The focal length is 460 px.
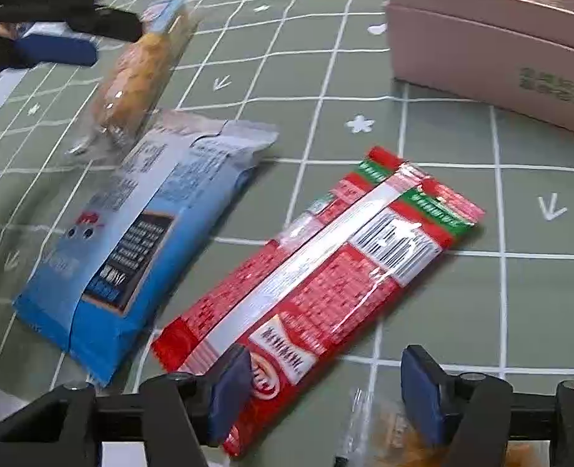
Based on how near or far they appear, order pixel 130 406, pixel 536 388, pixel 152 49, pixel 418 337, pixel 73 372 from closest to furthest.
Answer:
pixel 130 406 → pixel 536 388 → pixel 418 337 → pixel 73 372 → pixel 152 49

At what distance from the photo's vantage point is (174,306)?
0.20 meters

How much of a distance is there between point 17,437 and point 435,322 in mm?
146

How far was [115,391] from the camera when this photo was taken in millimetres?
184

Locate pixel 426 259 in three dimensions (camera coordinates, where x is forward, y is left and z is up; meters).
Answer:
(0.176, -0.054, -0.010)

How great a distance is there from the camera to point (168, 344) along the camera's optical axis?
184mm

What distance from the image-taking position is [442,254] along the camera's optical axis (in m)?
0.18

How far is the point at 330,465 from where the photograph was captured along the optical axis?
14.8cm

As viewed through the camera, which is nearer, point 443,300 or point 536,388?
point 536,388

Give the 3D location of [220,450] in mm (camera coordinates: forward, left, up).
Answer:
(160, 26, -81)

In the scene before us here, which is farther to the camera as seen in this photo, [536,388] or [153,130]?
[153,130]

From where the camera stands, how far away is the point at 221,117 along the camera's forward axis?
0.893 ft

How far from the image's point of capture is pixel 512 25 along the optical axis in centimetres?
18.4

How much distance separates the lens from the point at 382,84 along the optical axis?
256 millimetres

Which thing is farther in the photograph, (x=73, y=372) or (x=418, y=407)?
(x=73, y=372)

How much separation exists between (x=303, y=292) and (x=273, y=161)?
0.286ft

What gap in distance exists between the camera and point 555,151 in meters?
0.20

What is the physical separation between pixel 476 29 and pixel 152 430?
214mm

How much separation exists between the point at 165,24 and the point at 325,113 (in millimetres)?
155

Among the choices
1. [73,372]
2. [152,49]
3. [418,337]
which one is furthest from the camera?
[152,49]

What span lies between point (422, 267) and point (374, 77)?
0.447 ft

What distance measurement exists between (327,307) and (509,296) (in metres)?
0.07

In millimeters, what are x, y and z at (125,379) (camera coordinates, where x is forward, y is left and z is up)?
(185, 70, -62)
